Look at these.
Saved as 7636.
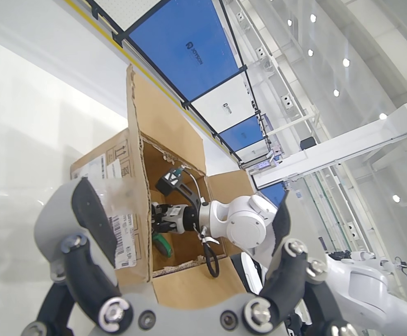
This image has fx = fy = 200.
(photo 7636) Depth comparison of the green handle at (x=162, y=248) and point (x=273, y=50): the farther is point (x=273, y=50).
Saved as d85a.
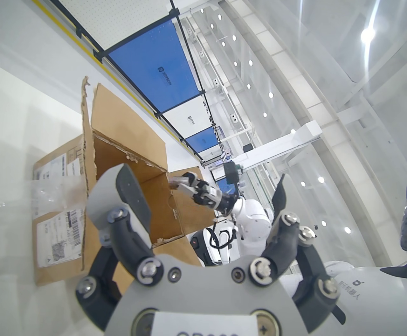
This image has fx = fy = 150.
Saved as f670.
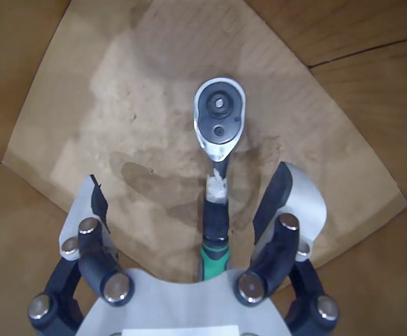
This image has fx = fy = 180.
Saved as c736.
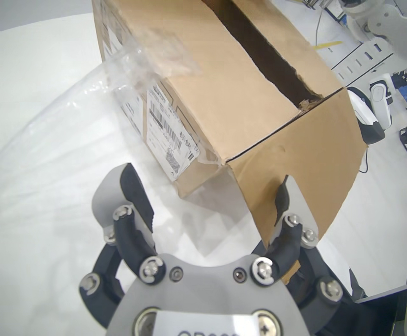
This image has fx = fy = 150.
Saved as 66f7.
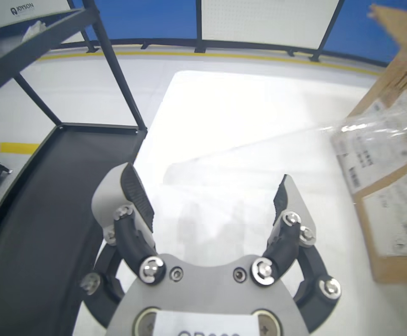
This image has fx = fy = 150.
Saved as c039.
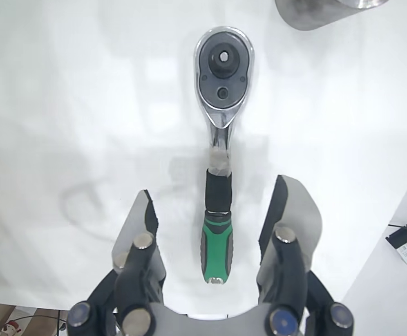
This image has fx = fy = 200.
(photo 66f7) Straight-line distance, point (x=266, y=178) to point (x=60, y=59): 2.81 metres.
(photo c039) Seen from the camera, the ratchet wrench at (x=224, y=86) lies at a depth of 0.12 metres.
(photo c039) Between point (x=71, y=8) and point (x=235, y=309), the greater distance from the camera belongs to point (x=235, y=309).
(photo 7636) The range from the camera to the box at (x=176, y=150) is 0.44 metres.
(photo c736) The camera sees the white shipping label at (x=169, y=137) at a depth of 0.15 metres.
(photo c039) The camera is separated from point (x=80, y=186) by 0.17 metres.
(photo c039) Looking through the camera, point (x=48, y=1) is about 0.11 metres away.
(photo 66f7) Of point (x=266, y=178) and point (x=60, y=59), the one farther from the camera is point (x=60, y=59).
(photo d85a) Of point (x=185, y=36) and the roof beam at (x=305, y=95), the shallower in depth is point (x=185, y=36).
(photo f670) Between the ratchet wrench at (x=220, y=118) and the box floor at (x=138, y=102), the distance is 0.06 metres.
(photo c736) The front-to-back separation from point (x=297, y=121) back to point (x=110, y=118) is 0.10 metres.
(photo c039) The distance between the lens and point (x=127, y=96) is 0.14 metres.
